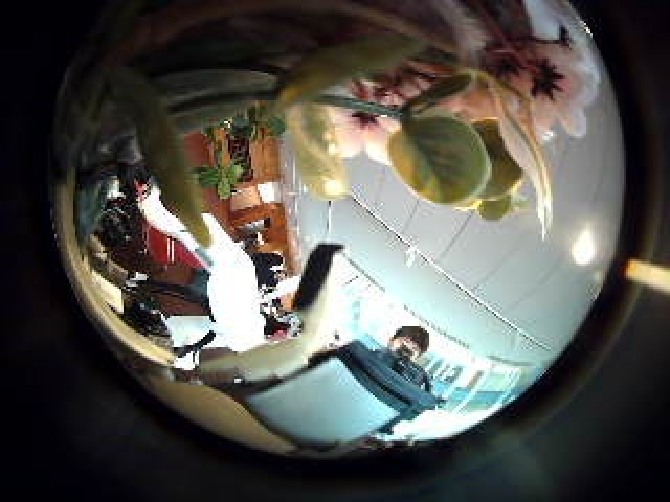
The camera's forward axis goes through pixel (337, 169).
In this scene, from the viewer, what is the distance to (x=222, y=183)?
173.8cm

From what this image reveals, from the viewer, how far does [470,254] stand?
3.690 ft

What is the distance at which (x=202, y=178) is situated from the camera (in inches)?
60.43

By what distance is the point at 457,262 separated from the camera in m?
1.235

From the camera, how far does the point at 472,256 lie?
1103mm
